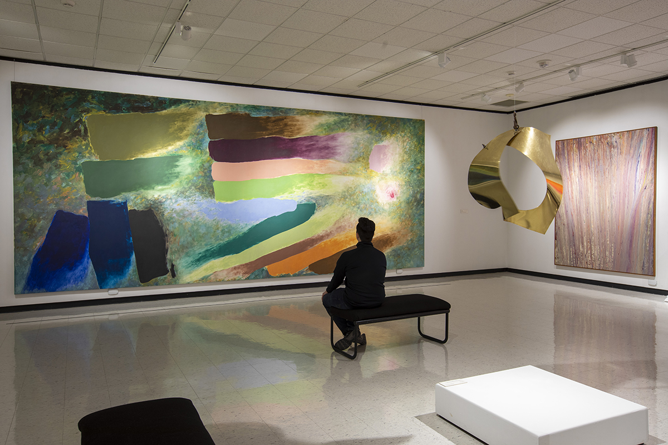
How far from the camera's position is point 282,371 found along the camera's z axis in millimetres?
4324

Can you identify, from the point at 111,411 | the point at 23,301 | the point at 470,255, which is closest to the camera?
the point at 111,411

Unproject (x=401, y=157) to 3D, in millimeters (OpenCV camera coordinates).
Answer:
(1355, -1322, 9688)

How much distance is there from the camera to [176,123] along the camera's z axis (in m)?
7.73

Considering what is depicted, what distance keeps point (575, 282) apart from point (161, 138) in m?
8.13

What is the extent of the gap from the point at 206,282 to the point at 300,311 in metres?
1.99

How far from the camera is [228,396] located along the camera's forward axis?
3732 millimetres

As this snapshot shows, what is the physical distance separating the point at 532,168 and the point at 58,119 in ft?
29.3

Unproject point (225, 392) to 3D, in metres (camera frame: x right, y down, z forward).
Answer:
(-0.86, 1.35, 3.81)

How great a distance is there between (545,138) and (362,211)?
5.80 m

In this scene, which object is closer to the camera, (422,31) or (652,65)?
(422,31)

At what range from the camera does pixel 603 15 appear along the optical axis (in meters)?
5.27

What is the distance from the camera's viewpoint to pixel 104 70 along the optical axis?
723 cm

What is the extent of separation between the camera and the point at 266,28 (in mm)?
5637

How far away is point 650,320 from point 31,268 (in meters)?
8.46

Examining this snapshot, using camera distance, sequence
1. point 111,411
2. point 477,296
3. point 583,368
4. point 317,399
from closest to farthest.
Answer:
1. point 111,411
2. point 317,399
3. point 583,368
4. point 477,296

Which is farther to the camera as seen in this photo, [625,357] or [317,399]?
[625,357]

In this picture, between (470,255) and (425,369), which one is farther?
(470,255)

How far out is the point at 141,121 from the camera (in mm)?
7480

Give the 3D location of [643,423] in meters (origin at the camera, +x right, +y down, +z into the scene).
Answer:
(1.84, 1.20, 2.86)

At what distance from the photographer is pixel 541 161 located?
3.46 meters

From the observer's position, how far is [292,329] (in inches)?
231

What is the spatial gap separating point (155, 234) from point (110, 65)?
2597 millimetres
